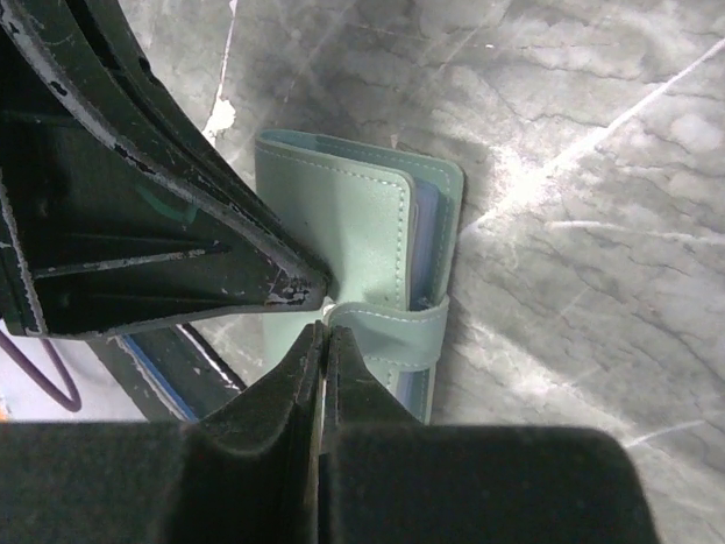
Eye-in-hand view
Determine whether pixel [591, 245] is positioned at a distance of less than 8 cm from the camera. Reply YES or NO.
=> NO
Please tell me whether pixel [166, 358] or pixel [455, 119] is farther from the camera.
=> pixel [166, 358]
How much farther off is pixel [588, 192] than pixel [29, 513] in cm?
=> 10.1 cm
how far away is pixel [591, 245] from pixel [588, 192]
Measure in cm.
=> 1.4 cm
